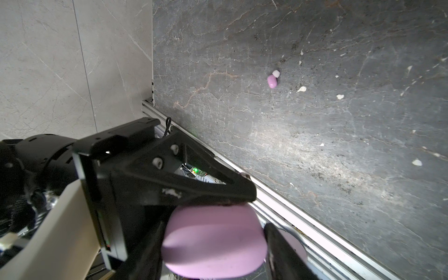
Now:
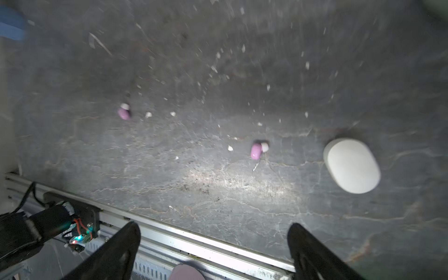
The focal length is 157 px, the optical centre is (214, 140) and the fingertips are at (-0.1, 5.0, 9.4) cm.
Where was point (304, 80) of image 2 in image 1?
out of view
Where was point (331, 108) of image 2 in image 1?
out of view
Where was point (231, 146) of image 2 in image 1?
[421, 161]
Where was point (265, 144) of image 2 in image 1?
out of view
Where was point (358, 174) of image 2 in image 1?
out of view
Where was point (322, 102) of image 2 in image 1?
out of view
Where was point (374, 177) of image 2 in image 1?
out of view
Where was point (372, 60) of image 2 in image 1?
out of view
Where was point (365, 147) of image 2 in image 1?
out of view
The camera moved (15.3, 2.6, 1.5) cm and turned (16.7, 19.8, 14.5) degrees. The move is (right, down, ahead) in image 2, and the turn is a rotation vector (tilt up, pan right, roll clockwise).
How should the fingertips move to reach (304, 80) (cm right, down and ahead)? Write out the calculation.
In image 1: out of view, so can't triangulate
Depth by eye ≈ 20.1 cm
Right of the camera ≈ 11.5 cm
Down from the camera ≈ -7.2 cm
From the fingertips = (right, down, depth) − fingertips = (11.5, -7.2, 20.1) − (-0.1, 5.0, 9.4) = (11.6, -12.2, 10.7) cm
Would the fingertips close on that exact spot? no
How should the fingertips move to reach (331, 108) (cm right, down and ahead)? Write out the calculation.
In image 1: out of view, so can't triangulate
Depth by eye ≈ 19.5 cm
Right of the camera ≈ 14.6 cm
Down from the camera ≈ -3.7 cm
From the fingertips = (right, down, depth) − fingertips = (14.6, -3.7, 19.5) − (-0.1, 5.0, 9.4) = (14.7, -8.7, 10.1) cm
Would the fingertips close on that exact spot? no
